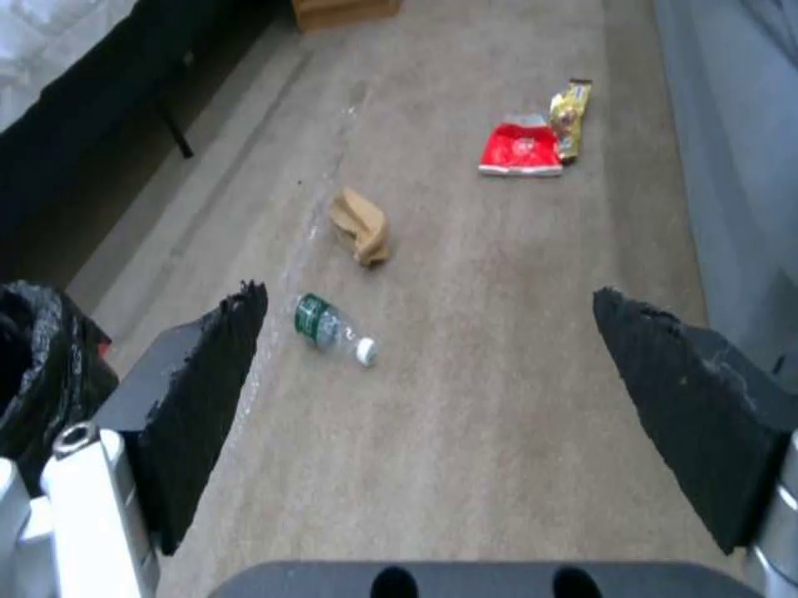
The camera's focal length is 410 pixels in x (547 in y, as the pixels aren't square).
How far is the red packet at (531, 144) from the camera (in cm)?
82.6
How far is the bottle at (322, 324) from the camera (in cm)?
66.2
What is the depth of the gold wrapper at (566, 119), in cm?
84.5
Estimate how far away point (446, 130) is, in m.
1.00
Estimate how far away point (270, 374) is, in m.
0.72
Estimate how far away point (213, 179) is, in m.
1.14
